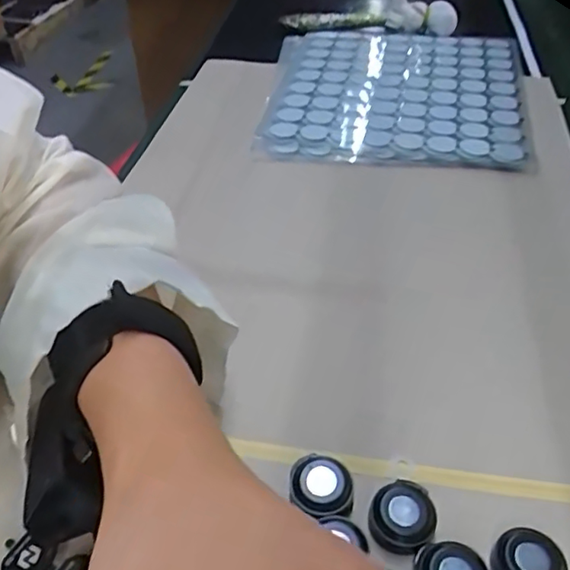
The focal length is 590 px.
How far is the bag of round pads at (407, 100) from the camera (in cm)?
60.1
